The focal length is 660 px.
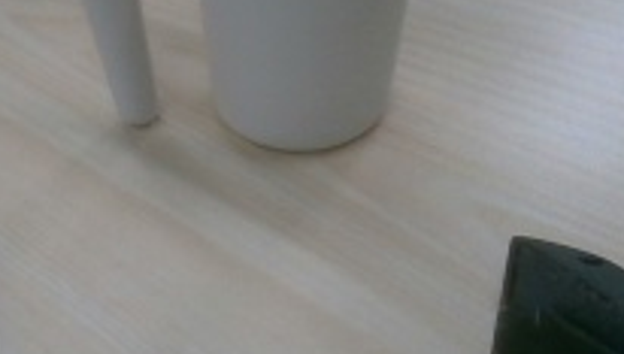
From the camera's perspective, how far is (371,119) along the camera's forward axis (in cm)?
25.4

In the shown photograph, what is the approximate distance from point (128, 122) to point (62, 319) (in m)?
0.09

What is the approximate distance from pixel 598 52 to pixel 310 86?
135 mm

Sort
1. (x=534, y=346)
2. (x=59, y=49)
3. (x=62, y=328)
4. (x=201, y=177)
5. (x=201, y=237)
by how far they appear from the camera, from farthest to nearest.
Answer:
1. (x=59, y=49)
2. (x=201, y=177)
3. (x=201, y=237)
4. (x=62, y=328)
5. (x=534, y=346)

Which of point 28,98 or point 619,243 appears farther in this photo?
point 28,98

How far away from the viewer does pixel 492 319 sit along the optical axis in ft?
0.69

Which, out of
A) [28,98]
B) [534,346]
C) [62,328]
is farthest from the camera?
[28,98]

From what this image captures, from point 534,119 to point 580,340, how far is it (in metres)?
0.20

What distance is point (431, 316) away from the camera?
8.20 inches

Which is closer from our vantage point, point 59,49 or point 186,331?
point 186,331

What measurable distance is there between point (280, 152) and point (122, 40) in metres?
0.07

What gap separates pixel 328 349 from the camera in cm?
19.9

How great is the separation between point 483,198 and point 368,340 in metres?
0.07

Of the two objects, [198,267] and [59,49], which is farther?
[59,49]

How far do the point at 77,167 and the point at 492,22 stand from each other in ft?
0.62

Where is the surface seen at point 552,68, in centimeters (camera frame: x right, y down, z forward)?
(9.3, -4.3, 29.0)

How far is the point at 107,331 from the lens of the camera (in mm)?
198

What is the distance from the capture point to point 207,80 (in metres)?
0.28

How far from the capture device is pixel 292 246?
0.735 ft

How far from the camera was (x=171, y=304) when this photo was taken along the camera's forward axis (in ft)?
0.68

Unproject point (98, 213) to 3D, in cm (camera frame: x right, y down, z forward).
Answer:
(-7.8, 1.3, 23.2)

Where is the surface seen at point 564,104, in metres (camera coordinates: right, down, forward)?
(0.093, -0.027, 0.276)

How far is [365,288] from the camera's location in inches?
8.42
